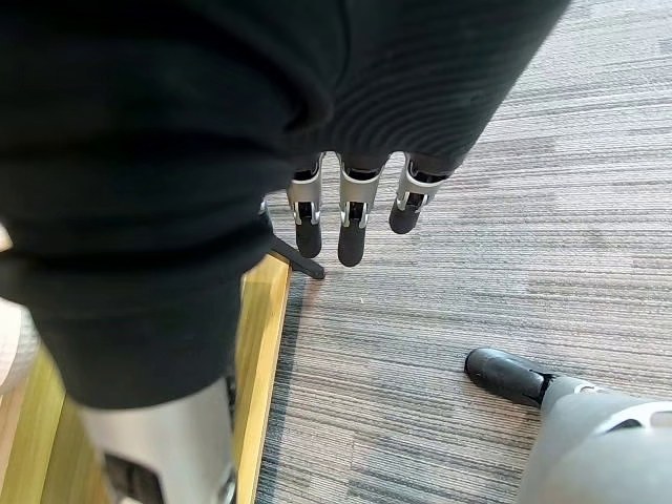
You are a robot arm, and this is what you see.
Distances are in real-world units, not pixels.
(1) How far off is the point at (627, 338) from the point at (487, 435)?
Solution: 24.4 centimeters
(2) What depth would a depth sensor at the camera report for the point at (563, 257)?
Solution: 50.5 centimeters
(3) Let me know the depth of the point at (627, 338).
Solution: 45.1 centimeters
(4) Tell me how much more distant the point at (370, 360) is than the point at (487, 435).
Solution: 9.5 centimeters
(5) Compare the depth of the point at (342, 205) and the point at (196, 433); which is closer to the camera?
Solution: The point at (196, 433)
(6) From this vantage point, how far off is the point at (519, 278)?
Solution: 52.3 centimeters
